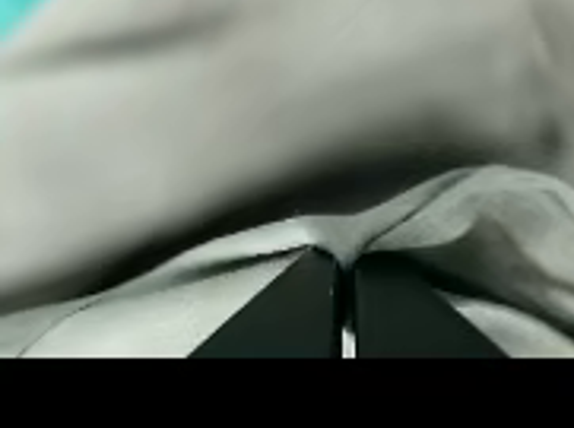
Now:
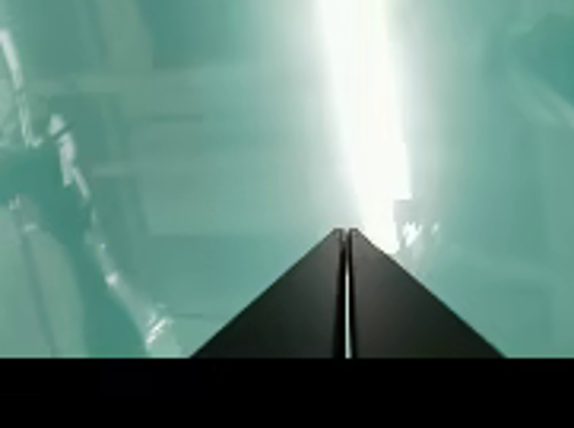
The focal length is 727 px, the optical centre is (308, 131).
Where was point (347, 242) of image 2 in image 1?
on the gripper
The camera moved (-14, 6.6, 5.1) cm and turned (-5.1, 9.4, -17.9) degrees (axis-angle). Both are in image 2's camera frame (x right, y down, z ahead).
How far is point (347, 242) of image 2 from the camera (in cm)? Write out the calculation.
Same point in image 1: it moves with the camera, so can't triangulate
Estimated depth ≈ 18.4 cm
